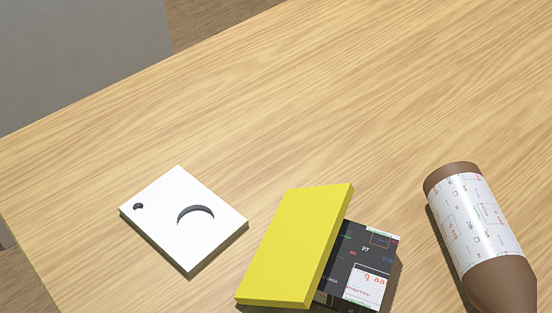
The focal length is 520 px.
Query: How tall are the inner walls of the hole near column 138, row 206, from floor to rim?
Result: 7 millimeters
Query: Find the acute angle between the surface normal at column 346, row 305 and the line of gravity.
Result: 90°
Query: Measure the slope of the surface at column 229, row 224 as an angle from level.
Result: 0°
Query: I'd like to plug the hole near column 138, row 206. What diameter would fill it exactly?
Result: 11 millimeters
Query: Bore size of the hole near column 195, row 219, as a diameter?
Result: 39 millimeters
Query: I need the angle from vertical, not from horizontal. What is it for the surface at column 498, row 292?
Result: 47°
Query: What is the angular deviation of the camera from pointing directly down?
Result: 41°
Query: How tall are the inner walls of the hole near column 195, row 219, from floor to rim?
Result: 7 millimeters
